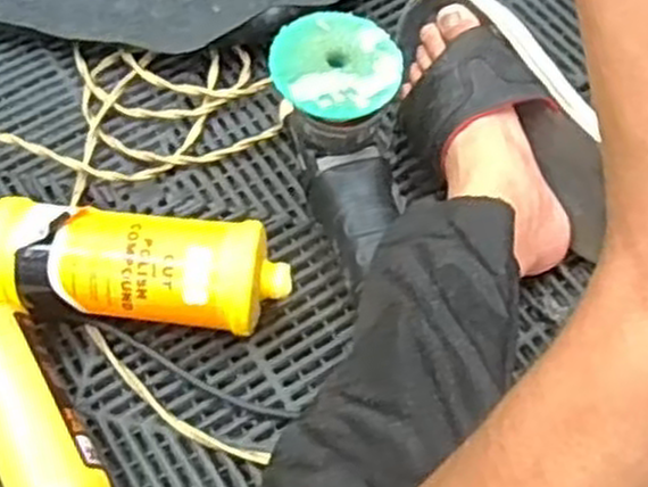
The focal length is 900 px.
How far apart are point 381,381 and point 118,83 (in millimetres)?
440

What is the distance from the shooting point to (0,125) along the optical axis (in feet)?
2.654

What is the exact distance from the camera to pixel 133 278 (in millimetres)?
642

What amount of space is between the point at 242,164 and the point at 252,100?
0.072 m

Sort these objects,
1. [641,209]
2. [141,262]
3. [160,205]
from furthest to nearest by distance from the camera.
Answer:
[160,205]
[141,262]
[641,209]

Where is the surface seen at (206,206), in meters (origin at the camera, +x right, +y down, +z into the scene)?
(-0.100, -0.031, 0.762)

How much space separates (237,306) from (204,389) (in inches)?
3.05

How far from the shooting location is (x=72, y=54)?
0.839 m

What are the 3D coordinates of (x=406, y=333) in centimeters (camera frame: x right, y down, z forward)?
(4.9, 5.4, 54.1)

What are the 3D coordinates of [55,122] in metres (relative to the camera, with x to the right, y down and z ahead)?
(-0.243, -0.110, 0.804)

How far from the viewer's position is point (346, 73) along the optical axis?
0.654m

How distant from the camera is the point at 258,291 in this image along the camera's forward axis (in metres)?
0.662

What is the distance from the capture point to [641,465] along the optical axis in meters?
0.207

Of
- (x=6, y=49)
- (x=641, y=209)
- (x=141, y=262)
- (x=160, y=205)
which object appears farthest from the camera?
(x=6, y=49)

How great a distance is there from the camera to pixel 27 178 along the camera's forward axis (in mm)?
779

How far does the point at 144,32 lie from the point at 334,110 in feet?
0.873

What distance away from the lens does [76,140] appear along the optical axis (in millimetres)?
787

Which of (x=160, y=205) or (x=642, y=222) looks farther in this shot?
(x=160, y=205)

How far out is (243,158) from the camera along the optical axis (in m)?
0.784

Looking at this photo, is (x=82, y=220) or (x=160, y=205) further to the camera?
(x=160, y=205)

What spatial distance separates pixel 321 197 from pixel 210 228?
95mm

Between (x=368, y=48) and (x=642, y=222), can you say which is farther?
(x=368, y=48)

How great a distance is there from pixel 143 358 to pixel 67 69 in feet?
1.017
